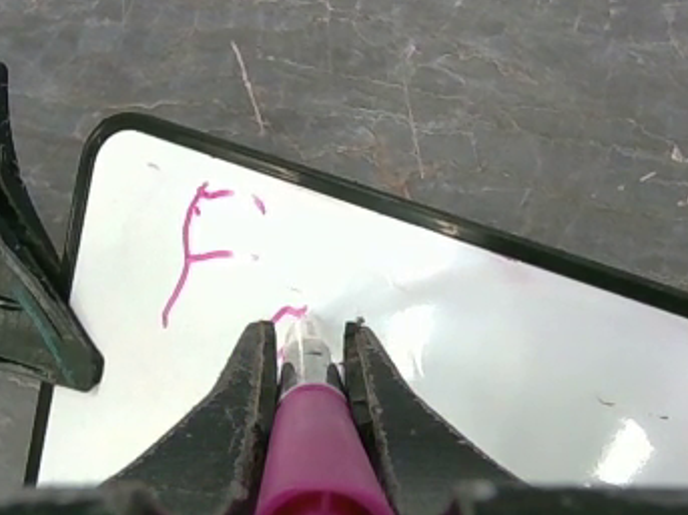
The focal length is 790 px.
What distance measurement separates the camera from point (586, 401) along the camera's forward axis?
19.6cm

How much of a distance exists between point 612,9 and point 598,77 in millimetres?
43

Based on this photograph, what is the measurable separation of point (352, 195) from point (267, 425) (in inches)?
5.03

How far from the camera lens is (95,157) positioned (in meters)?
0.26

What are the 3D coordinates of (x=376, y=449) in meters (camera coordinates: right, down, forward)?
(0.004, 0.022, 0.091)

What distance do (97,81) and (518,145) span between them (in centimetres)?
24.2

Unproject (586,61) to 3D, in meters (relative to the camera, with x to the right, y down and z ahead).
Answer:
(0.121, -0.098, 0.393)

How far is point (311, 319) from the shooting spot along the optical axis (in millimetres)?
231

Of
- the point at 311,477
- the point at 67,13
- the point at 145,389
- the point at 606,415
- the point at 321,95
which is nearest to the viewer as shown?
the point at 311,477

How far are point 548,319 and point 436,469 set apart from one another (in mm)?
122

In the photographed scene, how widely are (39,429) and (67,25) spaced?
0.28m

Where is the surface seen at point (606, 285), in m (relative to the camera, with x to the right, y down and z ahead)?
(0.064, 0.007, 0.192)

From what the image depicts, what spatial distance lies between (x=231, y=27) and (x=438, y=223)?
0.920ft

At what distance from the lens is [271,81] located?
0.42 meters

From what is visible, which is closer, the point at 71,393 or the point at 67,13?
the point at 71,393

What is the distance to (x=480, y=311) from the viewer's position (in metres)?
0.21

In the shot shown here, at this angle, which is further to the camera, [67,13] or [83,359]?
[67,13]

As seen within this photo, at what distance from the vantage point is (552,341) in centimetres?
19.8

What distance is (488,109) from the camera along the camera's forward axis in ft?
1.28

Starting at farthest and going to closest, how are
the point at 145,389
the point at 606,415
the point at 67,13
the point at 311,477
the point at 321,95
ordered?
the point at 67,13 > the point at 321,95 > the point at 145,389 > the point at 606,415 > the point at 311,477

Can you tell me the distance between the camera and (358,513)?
0.07 metres

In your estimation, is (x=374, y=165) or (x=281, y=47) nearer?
(x=374, y=165)

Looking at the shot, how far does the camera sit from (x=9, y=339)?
0.27 metres
